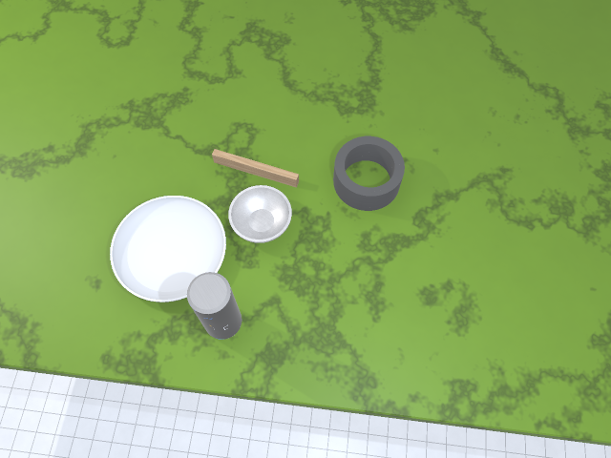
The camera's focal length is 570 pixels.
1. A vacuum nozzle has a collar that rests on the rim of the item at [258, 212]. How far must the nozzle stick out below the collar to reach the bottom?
2.5 cm
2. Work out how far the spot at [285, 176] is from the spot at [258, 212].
6.9 cm
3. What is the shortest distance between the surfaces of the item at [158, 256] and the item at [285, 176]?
7.9 cm
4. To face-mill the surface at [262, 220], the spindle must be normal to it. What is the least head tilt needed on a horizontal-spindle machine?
90 deg
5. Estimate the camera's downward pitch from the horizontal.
65 deg
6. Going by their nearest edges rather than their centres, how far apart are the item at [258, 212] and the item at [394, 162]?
7.9 cm
